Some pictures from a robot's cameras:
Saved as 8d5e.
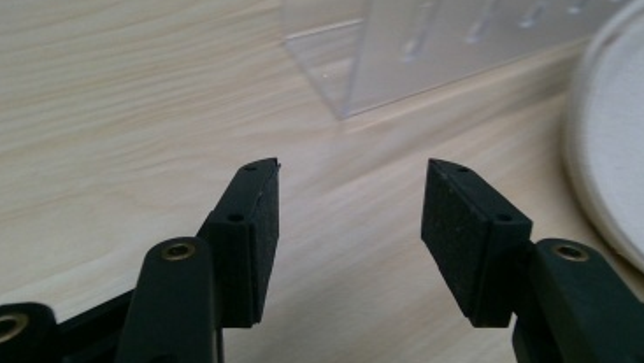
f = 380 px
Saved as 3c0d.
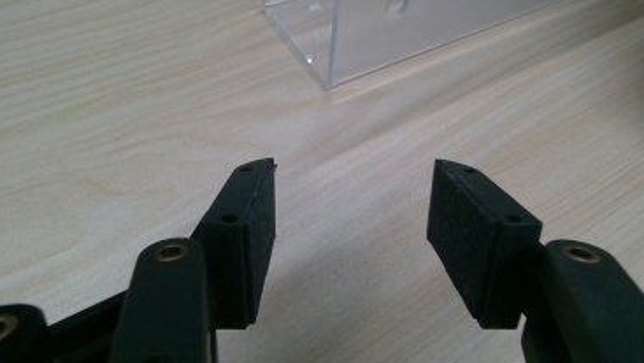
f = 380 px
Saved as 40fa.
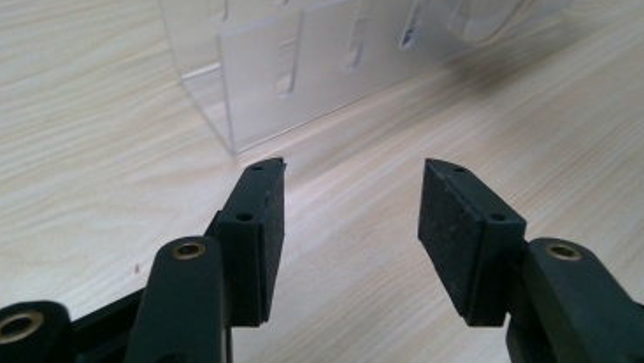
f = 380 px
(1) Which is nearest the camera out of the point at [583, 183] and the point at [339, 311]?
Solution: point at [339, 311]
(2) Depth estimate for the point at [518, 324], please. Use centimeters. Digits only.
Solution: 7.3
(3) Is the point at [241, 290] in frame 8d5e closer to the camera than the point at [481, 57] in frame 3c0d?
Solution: Yep.
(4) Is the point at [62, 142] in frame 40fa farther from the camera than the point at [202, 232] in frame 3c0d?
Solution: Yep.
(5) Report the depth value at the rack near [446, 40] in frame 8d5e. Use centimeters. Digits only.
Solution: 17.2
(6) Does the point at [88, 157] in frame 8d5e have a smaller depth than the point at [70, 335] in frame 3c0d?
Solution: Nope.
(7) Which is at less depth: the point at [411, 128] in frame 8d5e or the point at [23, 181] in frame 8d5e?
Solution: point at [23, 181] in frame 8d5e
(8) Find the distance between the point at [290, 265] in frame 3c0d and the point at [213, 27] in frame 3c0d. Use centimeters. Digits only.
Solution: 12.5
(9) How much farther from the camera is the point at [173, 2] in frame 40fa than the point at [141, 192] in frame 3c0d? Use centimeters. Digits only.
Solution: 5.1
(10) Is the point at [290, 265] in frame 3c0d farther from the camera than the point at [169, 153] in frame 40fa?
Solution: Nope.
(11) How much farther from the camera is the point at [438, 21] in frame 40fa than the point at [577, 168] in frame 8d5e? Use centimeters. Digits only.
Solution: 4.2
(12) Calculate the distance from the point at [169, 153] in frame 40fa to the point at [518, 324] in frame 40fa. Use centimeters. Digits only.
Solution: 16.7
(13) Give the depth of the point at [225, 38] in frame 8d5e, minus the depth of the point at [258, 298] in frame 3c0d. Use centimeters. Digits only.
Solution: 12.2
